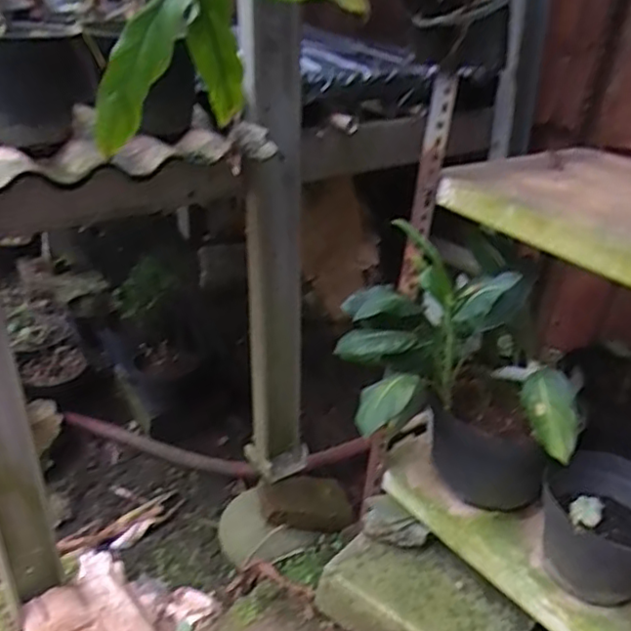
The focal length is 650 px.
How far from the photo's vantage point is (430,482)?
1.010 meters

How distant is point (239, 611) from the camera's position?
0.933 metres

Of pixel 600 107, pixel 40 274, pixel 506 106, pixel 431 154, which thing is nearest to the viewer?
pixel 431 154

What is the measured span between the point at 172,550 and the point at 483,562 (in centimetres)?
53.4

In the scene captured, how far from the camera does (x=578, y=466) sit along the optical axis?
0.899 metres

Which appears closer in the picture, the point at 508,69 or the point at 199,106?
the point at 199,106

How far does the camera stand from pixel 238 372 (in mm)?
1434

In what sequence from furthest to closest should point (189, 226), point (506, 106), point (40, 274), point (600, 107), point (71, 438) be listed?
point (189, 226)
point (40, 274)
point (71, 438)
point (506, 106)
point (600, 107)

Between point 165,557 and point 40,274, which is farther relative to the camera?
point 40,274

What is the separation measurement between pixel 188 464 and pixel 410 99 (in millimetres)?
808

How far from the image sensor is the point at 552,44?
3.718ft

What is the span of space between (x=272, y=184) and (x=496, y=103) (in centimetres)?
47.6

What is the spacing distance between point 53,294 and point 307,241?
819mm

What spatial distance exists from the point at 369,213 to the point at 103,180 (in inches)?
29.65

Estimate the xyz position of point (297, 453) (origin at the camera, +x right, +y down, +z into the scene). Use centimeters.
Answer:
(-3.2, 24.4, 114.3)

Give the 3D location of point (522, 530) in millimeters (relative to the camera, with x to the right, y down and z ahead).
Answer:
(287, 299, 900)

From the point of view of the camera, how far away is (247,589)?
1.020 m

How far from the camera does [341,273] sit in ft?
4.714

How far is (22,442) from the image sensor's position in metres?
0.835

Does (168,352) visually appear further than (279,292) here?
Yes

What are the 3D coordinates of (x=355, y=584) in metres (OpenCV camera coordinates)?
(0.055, 0.372, 0.897)

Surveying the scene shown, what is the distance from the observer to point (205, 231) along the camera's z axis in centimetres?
227.8

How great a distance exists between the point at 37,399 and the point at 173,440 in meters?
0.291
